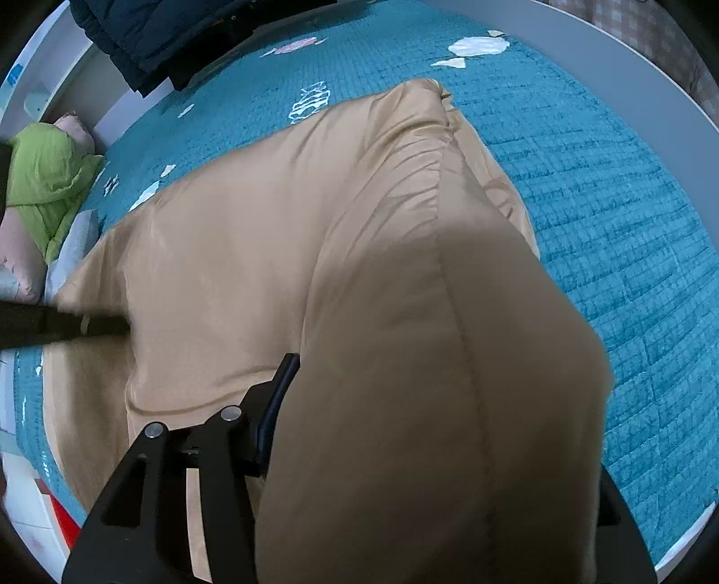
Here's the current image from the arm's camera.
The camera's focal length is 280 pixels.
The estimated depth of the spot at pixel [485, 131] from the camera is 16.0 cm.
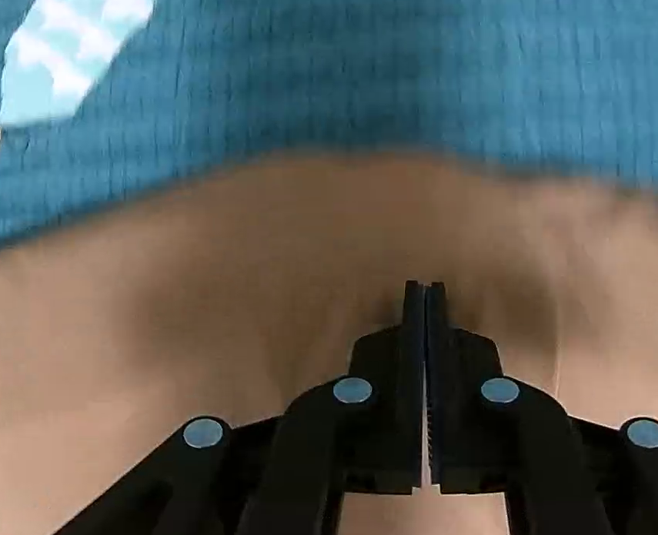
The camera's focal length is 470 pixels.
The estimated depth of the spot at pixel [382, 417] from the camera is 8.1 cm.
